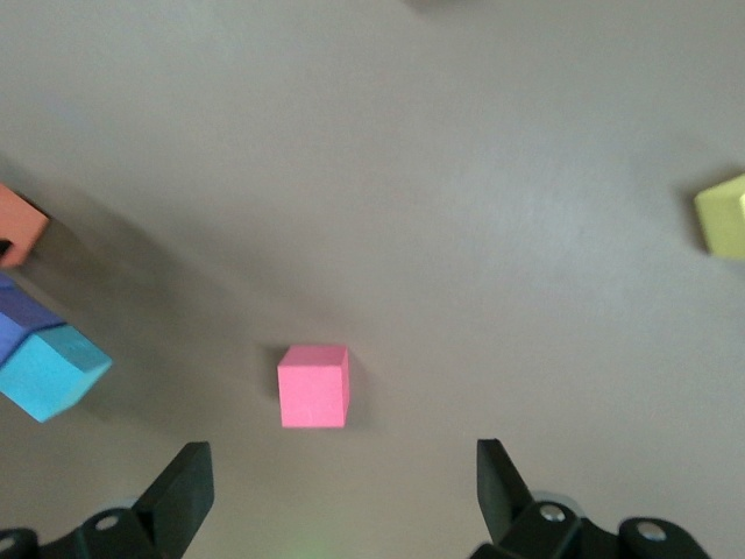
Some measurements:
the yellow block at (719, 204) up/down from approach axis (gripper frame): 10.1 centimeters up
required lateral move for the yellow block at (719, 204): right
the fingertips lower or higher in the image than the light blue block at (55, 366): lower
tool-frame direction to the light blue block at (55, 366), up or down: down
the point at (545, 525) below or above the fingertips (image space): below
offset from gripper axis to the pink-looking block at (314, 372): 4.2 centimeters to the left, 5.1 centimeters down
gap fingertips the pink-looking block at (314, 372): 25.1 centimeters
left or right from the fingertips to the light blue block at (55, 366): left
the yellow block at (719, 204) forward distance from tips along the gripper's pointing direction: 25.3 centimeters
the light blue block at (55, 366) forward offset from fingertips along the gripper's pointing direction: 24.6 centimeters
